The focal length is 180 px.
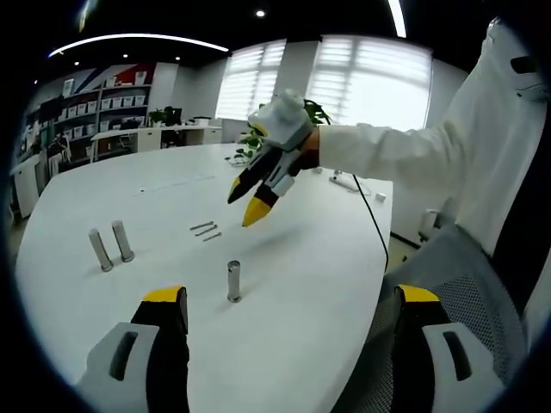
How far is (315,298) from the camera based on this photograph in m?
0.238

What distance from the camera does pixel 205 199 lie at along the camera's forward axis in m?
0.429

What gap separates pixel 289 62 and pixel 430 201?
3017mm

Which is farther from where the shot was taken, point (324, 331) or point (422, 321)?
point (324, 331)

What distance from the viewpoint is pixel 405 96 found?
1.641 m

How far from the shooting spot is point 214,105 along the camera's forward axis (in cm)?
358.3

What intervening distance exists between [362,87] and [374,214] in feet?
7.439

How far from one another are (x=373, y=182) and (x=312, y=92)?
1.992 meters

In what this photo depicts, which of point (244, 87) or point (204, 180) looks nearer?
point (204, 180)

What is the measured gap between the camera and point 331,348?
0.168m

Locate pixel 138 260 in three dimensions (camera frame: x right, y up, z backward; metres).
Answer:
(-0.234, -0.079, -0.206)

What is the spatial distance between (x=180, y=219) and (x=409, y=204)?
2.454m

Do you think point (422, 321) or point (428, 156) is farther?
point (428, 156)

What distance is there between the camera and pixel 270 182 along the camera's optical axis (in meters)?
0.262

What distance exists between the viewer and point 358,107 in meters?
2.038

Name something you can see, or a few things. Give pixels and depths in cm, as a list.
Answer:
- sleeve [388,146]: 23.8 cm
- lone pin [234,280]: 18.9 cm

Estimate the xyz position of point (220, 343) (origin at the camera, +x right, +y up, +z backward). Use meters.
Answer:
(-0.073, -0.146, -0.149)

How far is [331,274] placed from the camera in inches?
11.42
